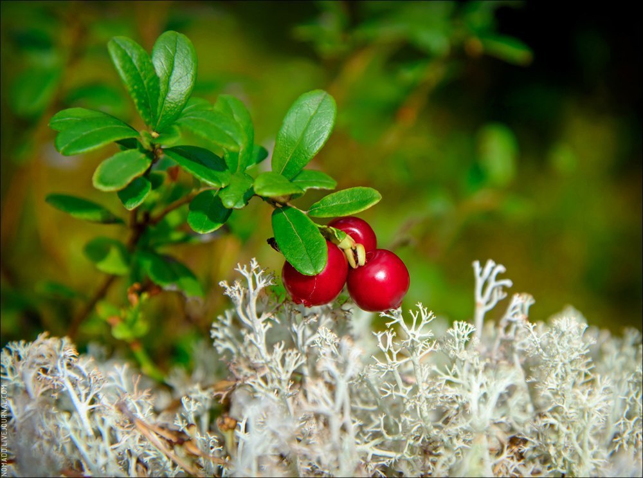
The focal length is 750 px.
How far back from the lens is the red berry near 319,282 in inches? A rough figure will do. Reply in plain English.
About 4 in from the camera.
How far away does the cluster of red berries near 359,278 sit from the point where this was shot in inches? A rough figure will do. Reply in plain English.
About 4 in.
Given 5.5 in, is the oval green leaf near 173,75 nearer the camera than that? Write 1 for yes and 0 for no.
1
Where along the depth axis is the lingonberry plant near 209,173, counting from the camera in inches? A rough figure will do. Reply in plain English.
4 in or so.
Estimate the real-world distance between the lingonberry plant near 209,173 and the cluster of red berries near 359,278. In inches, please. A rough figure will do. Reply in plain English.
I'd say 1 in.
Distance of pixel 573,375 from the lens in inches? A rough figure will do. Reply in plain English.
It's 4 in away.
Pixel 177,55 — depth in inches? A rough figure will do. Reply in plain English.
It's about 4 in away.
